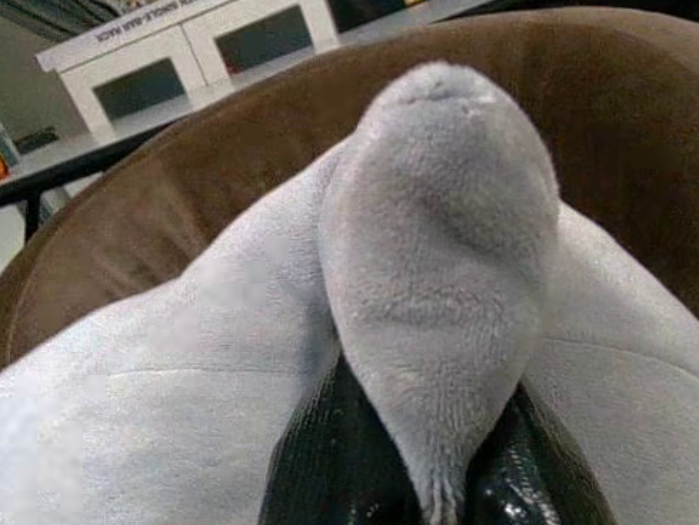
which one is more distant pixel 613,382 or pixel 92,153 Pixel 92,153.
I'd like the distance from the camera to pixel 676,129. 46.2 centimetres.
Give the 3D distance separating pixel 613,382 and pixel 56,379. 10.4 centimetres.
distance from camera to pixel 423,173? 6.2 centimetres.
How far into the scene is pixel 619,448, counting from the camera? 9.5 centimetres.
